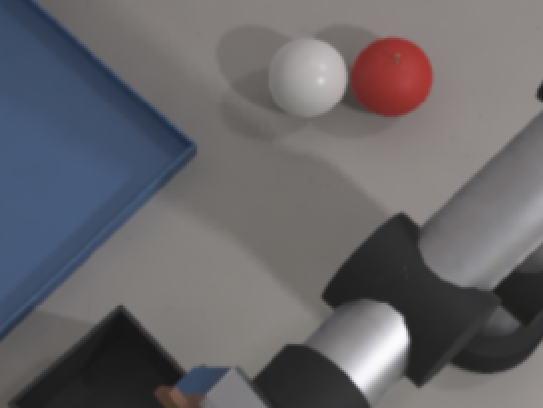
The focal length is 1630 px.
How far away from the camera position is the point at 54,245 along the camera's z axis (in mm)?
1245

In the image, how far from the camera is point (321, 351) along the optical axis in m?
0.90

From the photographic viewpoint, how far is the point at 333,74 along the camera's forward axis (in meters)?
1.25

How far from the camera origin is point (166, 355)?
45.29 inches
